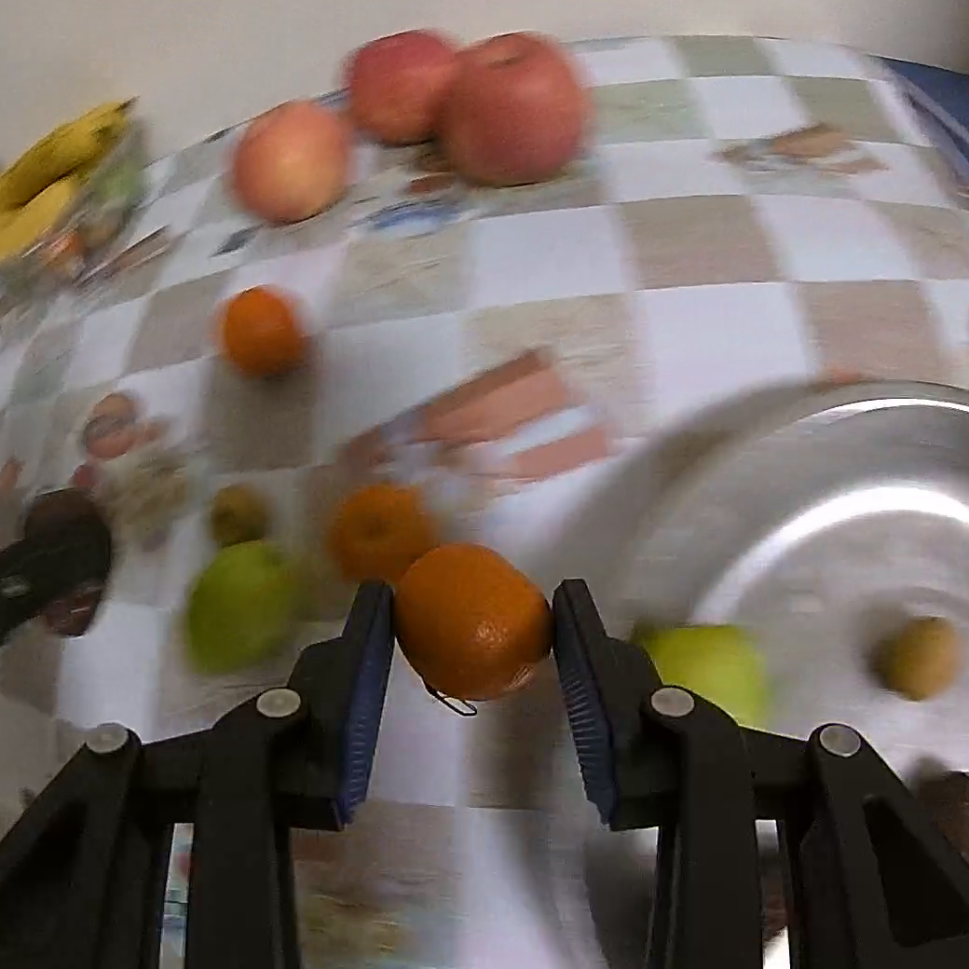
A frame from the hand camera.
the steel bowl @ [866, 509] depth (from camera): 160 mm.
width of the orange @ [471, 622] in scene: 34 mm.
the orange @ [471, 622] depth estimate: 109 mm.
